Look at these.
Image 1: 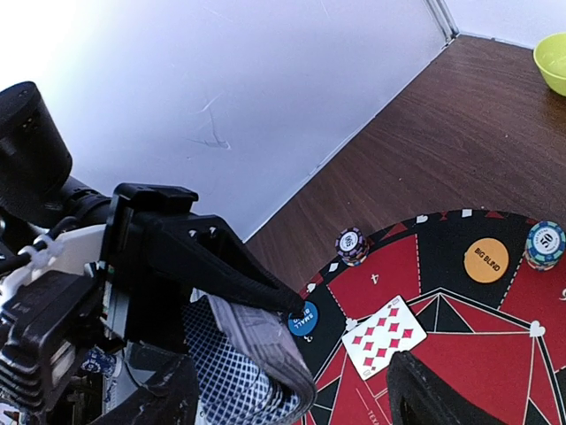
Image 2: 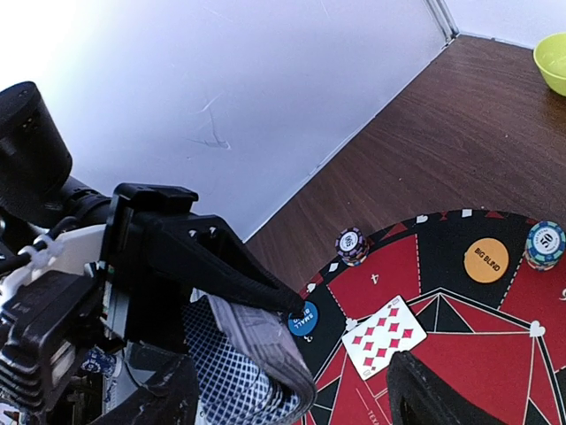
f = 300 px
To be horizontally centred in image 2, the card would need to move left.
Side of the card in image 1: right.
